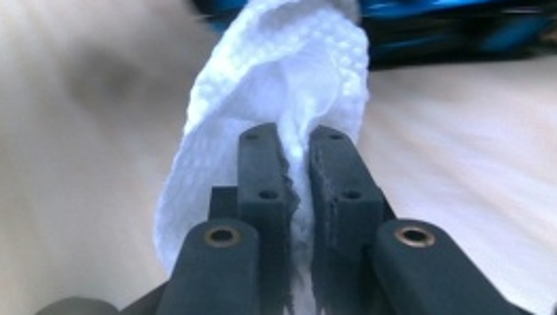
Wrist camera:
Q: Need to know the nearer one: the point at x=126, y=170 or the crumpled white wet wipe @ x=278, y=91. Answer in a sentence.
A: That would be the crumpled white wet wipe @ x=278, y=91.
Q: Who is nearer to the camera, the point at x=541, y=72 or the point at x=134, y=75? Answer in a sentence.
A: The point at x=541, y=72 is nearer.
Q: How much distance lies between the point at x=126, y=170 and the crumpled white wet wipe @ x=278, y=91, point to point in centimetres? Tell me briefly.
A: ~8.5 centimeters
Q: What distance separates the point at x=549, y=254 from the camera in centimetres? Tell me briefly.
A: Somewhere near 11.5 centimeters.
Q: How far do you reckon the point at x=541, y=72 is from the point at x=30, y=20 in centimetres? Tell me briefly.
A: About 22.5 centimeters, straight-line.
Q: Does the camera see the point at x=515, y=20 from a shorter distance than the point at x=30, y=20?
A: Yes
Q: How far away does the point at x=70, y=239 sit from the point where this was shot in centimetres? Tell me briefly.
A: Looks like 15.0 centimeters.
Q: Estimate, in the real 3D scene, the distance from the point at x=134, y=75 to the point at x=70, y=239. Answer in centimetres. Tell me briefly.
A: Looks like 7.0 centimeters.
